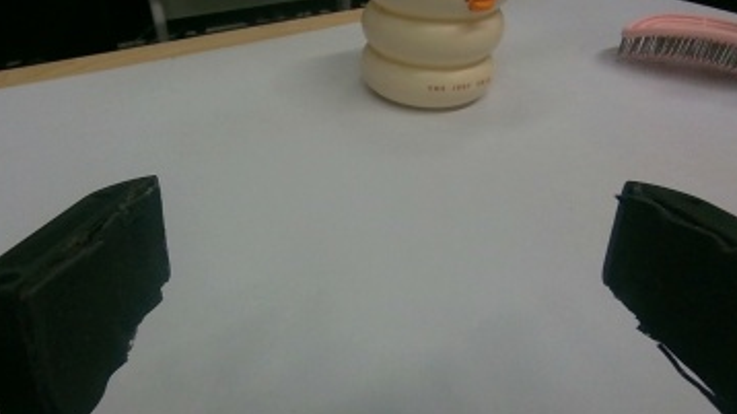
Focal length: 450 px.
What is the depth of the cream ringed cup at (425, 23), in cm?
30.9
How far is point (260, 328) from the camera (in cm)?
18.3
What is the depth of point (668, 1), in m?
0.553
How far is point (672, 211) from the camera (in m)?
0.075
